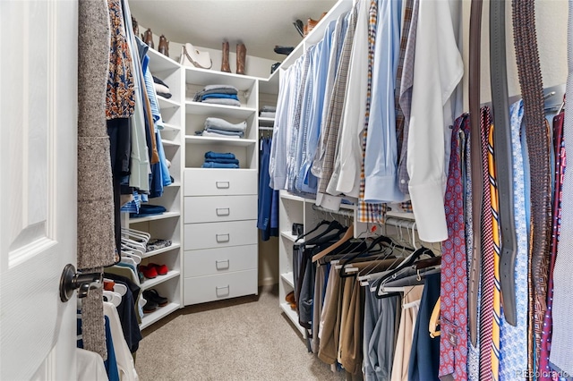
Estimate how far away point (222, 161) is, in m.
2.336
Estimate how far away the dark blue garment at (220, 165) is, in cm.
228.9
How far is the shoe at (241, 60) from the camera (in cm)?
245.9
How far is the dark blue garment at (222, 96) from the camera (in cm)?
230.1
